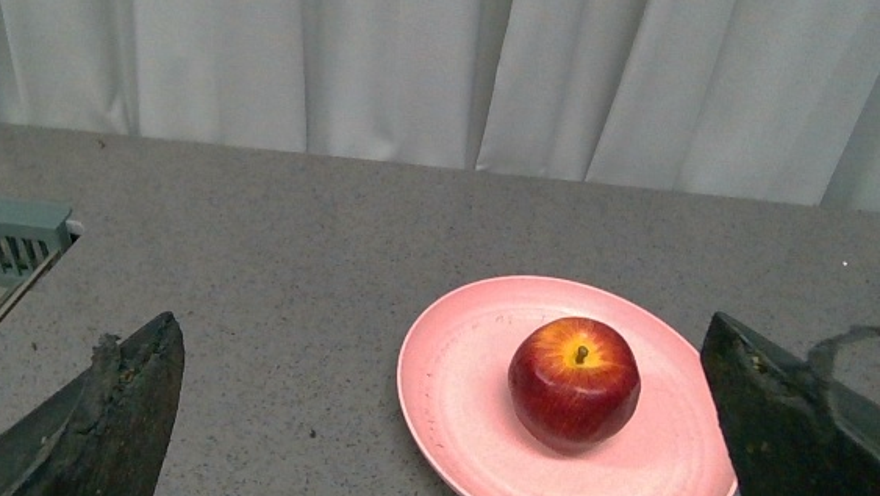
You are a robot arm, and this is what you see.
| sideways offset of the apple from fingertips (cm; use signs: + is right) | +10.8 |
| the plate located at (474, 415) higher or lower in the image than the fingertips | lower |
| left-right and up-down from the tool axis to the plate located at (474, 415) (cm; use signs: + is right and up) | [+5.6, -26.4] |
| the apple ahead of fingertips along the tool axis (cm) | 19.5 |
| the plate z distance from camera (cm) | 42.9 |
